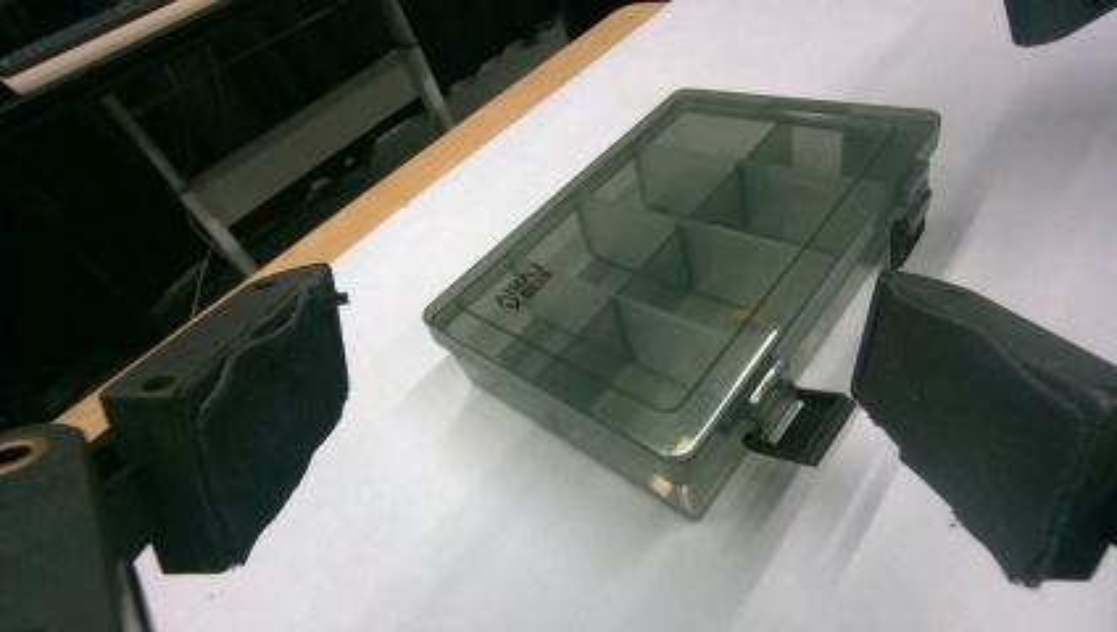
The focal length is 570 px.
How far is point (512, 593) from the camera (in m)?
0.20
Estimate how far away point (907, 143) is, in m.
0.23
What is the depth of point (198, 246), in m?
1.79
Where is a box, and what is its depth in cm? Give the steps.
Pixel: (686, 280)
Edges: (561, 437), (934, 111)
Apparent span = √((934 − 561)² + (437 − 111)²) = 495 px
True span ≈ 20.7 cm
Depth = focal length × true span / apparent span = 570 × 20.7 / 495 = 23.8 cm
